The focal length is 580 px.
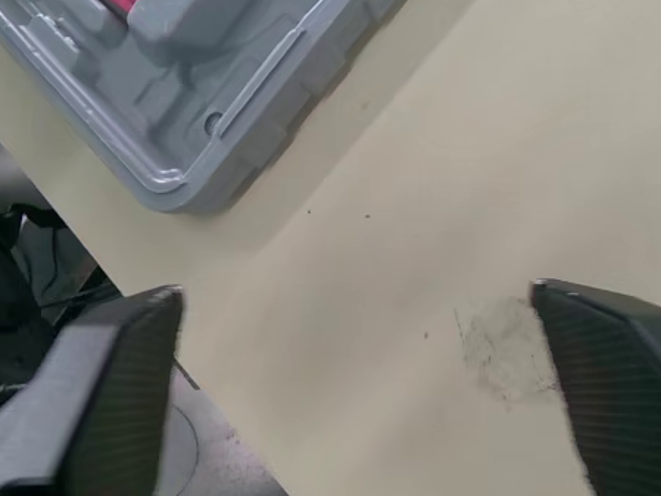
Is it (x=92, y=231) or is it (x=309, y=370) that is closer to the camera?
(x=309, y=370)

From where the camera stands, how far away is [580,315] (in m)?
0.089

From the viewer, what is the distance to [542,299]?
104 millimetres

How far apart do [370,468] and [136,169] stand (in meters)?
0.101

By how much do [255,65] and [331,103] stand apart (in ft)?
0.086

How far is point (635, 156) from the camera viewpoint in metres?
0.128

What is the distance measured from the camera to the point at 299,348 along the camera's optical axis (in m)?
0.152

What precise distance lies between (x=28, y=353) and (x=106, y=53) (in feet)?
0.551

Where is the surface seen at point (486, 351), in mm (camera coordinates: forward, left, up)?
(136, -36, -24)

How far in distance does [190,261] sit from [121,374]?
0.101 meters

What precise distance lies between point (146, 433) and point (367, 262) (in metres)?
0.080

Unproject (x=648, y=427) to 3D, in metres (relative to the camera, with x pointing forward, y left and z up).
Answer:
(0.072, -0.039, -0.022)

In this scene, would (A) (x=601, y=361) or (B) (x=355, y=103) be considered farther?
(B) (x=355, y=103)

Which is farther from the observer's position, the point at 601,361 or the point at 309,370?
the point at 309,370

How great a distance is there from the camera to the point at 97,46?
18.4 cm

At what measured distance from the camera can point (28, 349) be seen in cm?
27.9

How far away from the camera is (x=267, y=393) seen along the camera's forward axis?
6.04 inches

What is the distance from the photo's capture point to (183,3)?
0.165 m

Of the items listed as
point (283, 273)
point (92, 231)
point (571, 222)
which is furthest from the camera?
point (92, 231)

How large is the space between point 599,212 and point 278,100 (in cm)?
8.1

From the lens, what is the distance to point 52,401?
6.2cm

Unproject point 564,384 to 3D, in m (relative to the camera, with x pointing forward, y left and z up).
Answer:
(0.096, -0.038, -0.022)

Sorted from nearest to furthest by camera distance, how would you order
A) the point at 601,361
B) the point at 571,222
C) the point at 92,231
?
the point at 601,361 → the point at 571,222 → the point at 92,231
